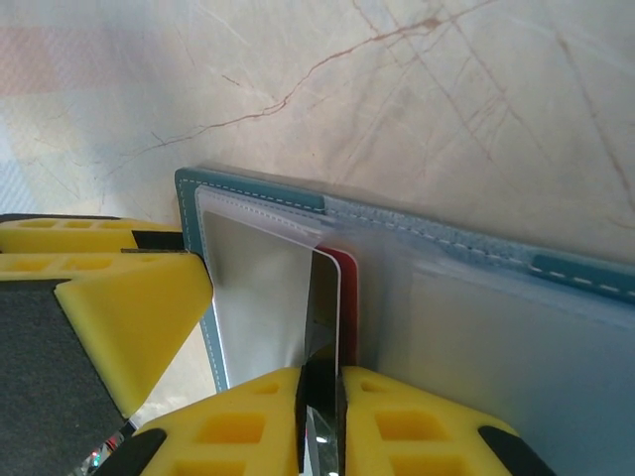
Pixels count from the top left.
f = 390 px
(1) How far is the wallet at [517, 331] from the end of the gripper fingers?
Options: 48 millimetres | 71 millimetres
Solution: 48 millimetres
